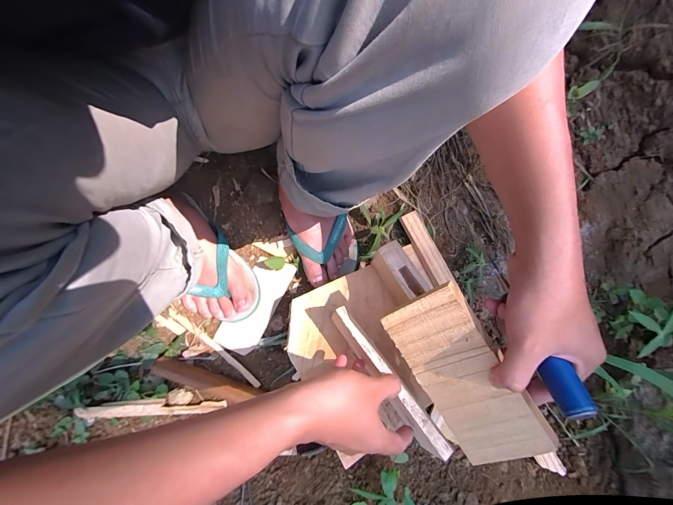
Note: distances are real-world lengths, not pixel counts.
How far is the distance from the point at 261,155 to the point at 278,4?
17.97 inches

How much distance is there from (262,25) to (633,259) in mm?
716

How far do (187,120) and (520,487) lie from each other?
711 millimetres

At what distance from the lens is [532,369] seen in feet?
0.754

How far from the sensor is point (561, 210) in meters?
0.222

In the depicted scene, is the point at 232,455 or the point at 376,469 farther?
the point at 376,469

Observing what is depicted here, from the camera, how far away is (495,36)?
113mm

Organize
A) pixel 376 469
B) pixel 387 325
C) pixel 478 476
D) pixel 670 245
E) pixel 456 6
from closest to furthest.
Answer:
pixel 456 6, pixel 387 325, pixel 376 469, pixel 478 476, pixel 670 245

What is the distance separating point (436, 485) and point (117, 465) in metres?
0.462

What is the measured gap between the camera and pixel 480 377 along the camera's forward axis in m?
0.272

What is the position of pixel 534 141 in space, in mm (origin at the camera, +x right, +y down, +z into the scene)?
(153, -86, 229)

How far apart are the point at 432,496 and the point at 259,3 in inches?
23.13

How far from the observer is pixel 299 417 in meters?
0.221

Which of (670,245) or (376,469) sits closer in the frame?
(376,469)

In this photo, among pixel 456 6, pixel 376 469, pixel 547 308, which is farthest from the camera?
pixel 376 469

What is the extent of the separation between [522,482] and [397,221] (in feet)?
1.527

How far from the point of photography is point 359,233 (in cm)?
53.6

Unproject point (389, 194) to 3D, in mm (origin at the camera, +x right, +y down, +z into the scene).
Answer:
(99, -108, 556)

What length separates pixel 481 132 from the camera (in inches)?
10.19

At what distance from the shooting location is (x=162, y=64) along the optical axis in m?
0.302

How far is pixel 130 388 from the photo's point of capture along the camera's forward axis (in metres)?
0.423

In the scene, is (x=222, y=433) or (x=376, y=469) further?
(x=376, y=469)

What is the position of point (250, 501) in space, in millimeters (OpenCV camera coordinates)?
(-110, 320, 382)
